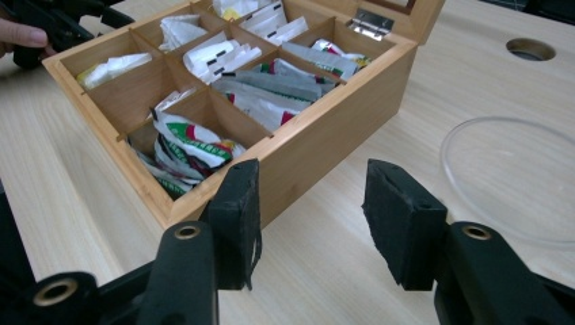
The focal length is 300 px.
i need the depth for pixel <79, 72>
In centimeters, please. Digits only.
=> 27.1
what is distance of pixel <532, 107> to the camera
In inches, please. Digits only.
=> 11.2
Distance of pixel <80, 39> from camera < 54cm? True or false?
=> True.
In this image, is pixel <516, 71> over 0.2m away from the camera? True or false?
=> True.
